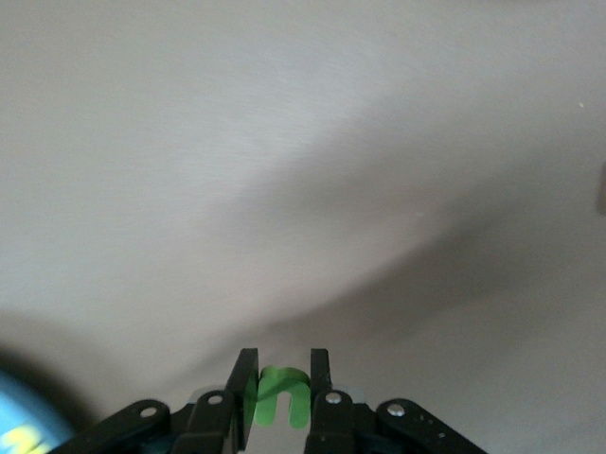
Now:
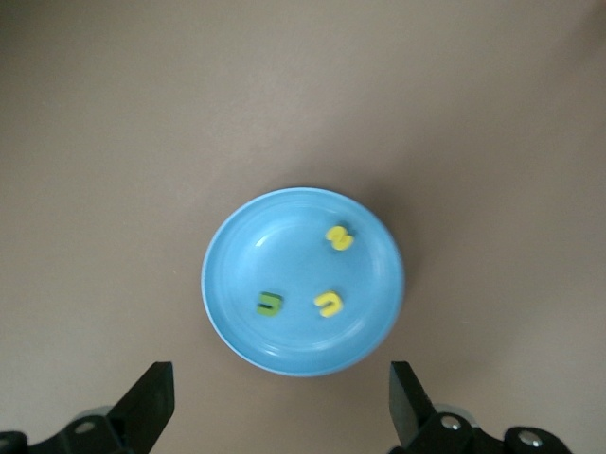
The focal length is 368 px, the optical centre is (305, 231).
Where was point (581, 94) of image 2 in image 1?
[515, 352]
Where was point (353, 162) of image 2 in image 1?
[77, 333]
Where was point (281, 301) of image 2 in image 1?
out of view
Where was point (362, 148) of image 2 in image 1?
[94, 317]
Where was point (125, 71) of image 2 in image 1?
out of view
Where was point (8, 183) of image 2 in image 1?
out of view
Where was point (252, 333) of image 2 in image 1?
out of view
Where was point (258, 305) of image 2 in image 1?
out of view
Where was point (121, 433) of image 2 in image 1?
on the gripper
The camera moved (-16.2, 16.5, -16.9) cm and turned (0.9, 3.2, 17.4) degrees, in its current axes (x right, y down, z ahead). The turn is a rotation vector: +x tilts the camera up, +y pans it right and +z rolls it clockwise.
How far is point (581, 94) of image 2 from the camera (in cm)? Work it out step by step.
In image 1: (515, 352)
Lens distortion: small
Without the rotation = (515, 352) rotated by (-0.9, -3.2, -17.4) degrees = (516, 291)
Shift in y = 291 - 94 = 197 px
Pixels from centre = 291 - 231 = 60 px
Depth = (focal length × move down - pixels from centre × move ahead) / shift = (368 × 16.5 - 60 × (-16.9)) / 197 = (6072 - (-1014)) / 197 = 7086 / 197 = 36.0 cm
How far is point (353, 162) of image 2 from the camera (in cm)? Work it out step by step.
In image 1: (77, 333)
Lens distortion: small
Without the rotation = (77, 333) rotated by (-0.9, -3.2, -17.4) degrees = (91, 412)
Shift in x = 91 - 353 = -262 px
Pixels from centre = 91 - 305 = -214 px
Depth = (focal length × move right - pixels from centre × move ahead) / shift = (368 × (-16.2) - (-214) × (-16.9)) / (-262) = (-5961.6 - 3616.6) / (-262) = -9578.2 / (-262) = 36.6 cm
